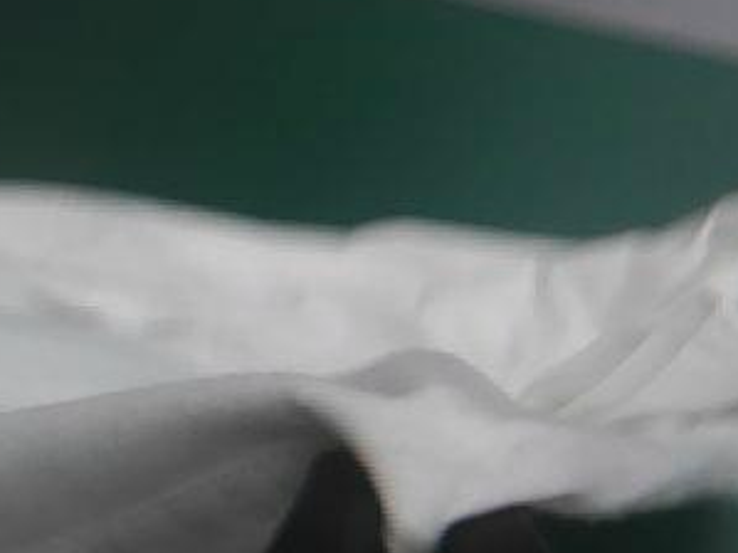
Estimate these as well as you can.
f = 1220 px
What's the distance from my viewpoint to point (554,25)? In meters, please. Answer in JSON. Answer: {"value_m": 0.666}
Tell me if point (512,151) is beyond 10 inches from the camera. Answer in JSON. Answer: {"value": true}
